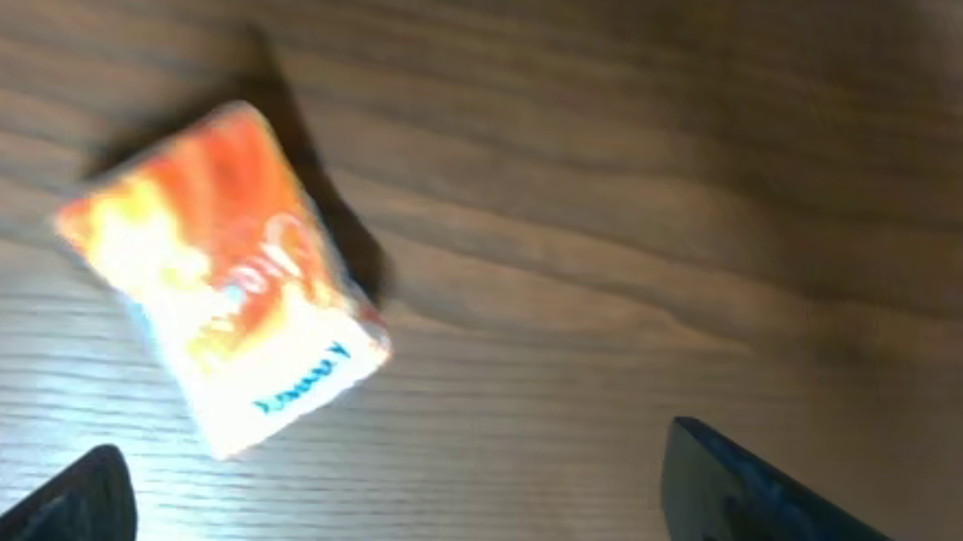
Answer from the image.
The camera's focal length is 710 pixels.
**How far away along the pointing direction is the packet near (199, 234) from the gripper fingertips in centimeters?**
About 6.8 centimetres, forward only.

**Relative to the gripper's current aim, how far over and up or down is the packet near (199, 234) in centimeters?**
Approximately 3.9 centimetres to the left and 0.8 centimetres up.

